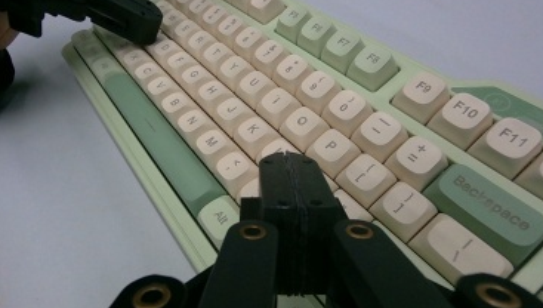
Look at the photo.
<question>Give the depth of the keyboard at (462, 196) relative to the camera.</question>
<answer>11.7 centimetres</answer>
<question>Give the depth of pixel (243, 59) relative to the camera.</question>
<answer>18.7 centimetres</answer>
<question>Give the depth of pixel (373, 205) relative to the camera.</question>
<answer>12.8 centimetres</answer>
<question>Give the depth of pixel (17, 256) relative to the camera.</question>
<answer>16.9 centimetres</answer>
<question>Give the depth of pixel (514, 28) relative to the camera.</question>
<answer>20.4 centimetres</answer>
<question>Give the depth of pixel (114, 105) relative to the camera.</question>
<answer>19.3 centimetres</answer>
